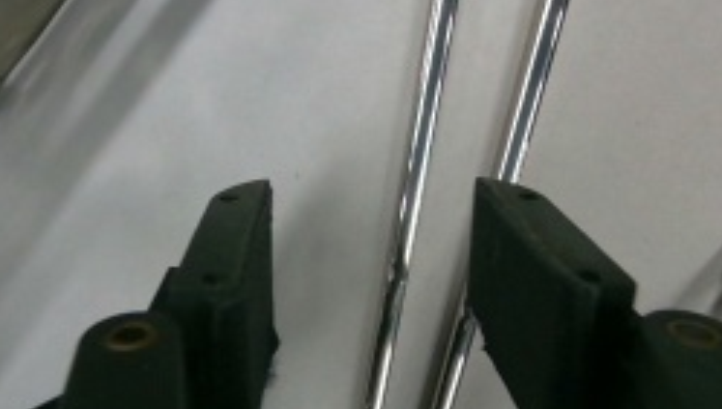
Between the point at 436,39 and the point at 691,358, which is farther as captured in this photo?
the point at 436,39

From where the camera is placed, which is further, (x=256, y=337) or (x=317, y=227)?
(x=317, y=227)

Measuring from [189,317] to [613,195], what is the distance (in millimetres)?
101

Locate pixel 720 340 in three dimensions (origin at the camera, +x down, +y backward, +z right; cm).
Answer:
(1.4, -6.9, 3.8)

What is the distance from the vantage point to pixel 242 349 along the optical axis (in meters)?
0.07

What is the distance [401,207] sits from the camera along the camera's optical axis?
0.434ft

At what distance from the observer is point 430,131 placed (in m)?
0.13

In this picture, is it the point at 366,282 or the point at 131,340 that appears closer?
the point at 131,340

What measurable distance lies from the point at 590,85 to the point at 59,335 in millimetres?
123

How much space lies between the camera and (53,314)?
0.12 m

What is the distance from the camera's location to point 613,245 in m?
0.14

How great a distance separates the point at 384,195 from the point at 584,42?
0.180 feet

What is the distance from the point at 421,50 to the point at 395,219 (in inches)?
1.42

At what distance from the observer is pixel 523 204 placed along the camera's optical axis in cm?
9.3

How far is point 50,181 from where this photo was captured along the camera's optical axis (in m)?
0.12

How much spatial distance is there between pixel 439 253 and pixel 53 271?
7.9cm

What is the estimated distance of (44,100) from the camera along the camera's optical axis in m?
0.12

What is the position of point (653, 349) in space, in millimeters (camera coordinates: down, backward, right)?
(15, -68, 30)

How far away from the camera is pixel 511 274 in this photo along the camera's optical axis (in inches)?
3.48

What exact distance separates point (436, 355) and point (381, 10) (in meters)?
0.07

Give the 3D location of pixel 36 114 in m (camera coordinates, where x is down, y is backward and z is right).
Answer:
(-0.018, -0.124, -0.067)
